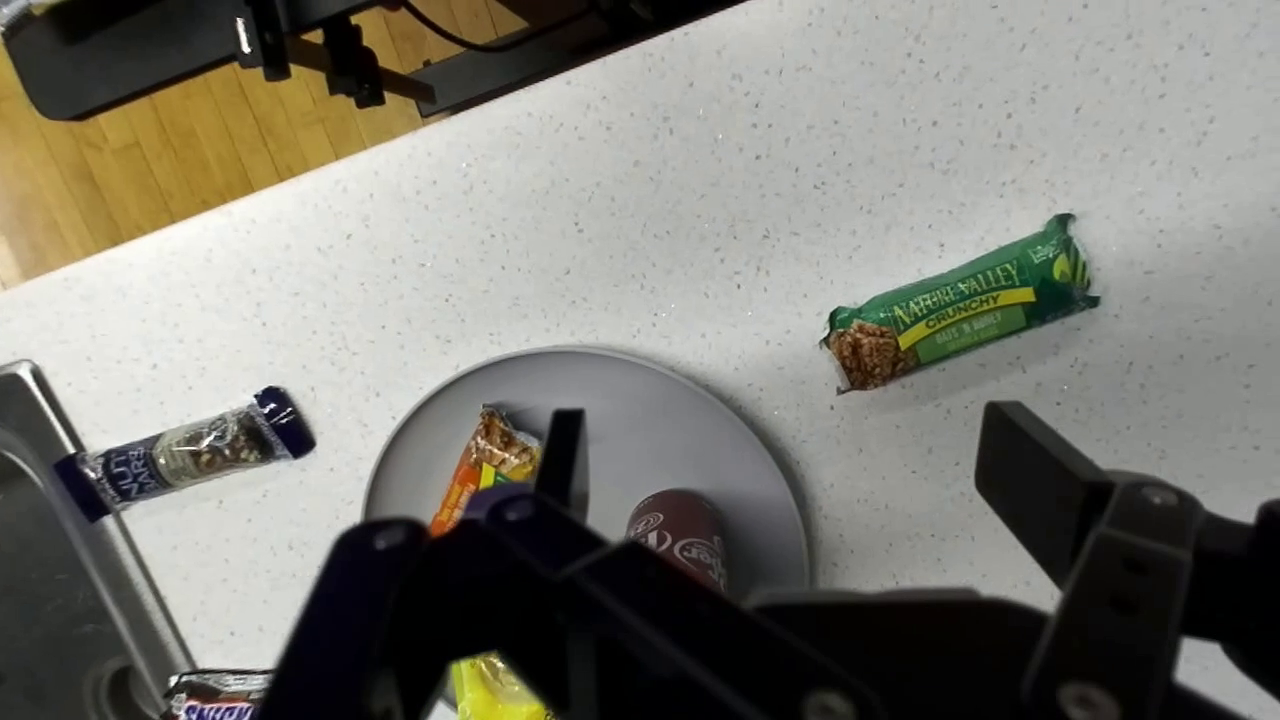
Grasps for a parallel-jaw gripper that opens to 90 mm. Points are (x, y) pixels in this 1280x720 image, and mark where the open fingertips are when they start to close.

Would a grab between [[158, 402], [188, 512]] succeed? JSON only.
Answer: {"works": true}

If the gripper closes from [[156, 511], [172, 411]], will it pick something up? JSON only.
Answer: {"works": true}

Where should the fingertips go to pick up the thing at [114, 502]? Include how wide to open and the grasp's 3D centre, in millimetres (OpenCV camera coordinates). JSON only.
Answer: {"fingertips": [[163, 413], [203, 496]], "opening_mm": 57, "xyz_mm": [-289, 65, 456]}

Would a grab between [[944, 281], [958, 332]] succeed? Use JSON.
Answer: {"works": false, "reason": "too_narrow"}

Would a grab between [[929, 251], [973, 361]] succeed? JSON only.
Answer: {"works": true}

